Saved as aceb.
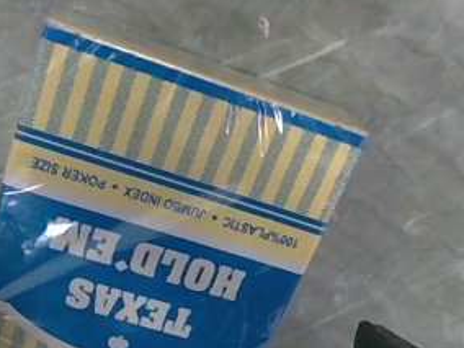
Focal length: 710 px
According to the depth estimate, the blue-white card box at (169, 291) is 5.8 inches from the camera.
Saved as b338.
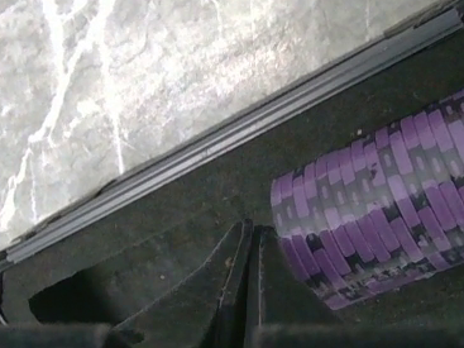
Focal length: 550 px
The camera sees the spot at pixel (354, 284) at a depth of 5.2 inches.
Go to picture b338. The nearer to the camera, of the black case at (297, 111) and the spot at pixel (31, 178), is the black case at (297, 111).
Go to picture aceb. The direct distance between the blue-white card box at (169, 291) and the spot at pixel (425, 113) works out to 2.8 inches.
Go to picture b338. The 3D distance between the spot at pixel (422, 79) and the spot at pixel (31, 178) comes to 7.0 inches.
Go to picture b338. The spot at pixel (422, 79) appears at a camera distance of 4.9 inches.
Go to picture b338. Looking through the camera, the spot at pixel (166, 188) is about 6.3 inches away.
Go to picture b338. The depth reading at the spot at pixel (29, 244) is 7.2 inches.
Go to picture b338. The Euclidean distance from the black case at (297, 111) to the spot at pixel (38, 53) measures 5.0 inches.
